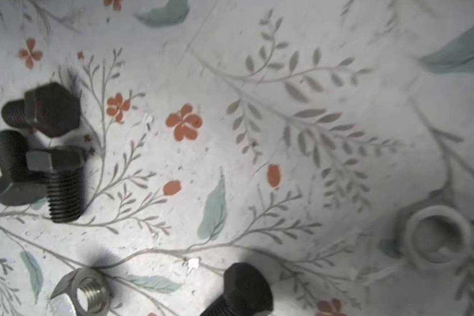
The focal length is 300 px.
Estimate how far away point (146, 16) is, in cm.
14.5
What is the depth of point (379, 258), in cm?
12.8
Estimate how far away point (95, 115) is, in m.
0.153
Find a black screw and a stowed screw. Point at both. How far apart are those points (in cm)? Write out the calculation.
Black screw: at (243, 304), depth ≈ 11.7 cm
Stowed screw: at (57, 162), depth ≈ 13.6 cm
Offset in the image plane ≈ 9.9 cm
Depth offset = 13.6 - 11.7 = 1.9 cm
Distance = √(offset in the image plane² + depth offset²) = √(9.9² + 1.9²) = 10.1 cm
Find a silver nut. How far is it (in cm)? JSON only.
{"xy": [90, 292], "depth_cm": 14.4}
